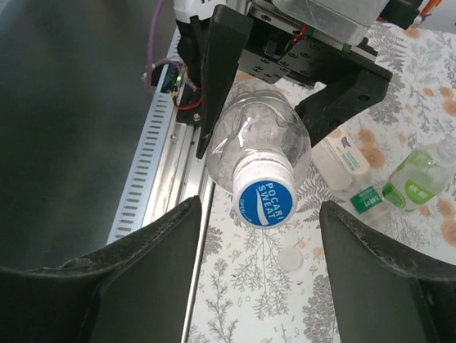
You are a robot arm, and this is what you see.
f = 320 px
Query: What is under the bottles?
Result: A floral-patterned surface.
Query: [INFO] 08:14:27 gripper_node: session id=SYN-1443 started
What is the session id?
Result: The session id is SYN-1443.
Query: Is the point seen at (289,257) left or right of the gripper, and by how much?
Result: 3.8 centimeters right, more or less.
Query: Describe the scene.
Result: A robot gripper with black fingers holds a clear bottle, its cap facing the camera. More bottles lie on a pale surface with a plant pattern. A metal rail runs along the left side, next to a dark grey area.
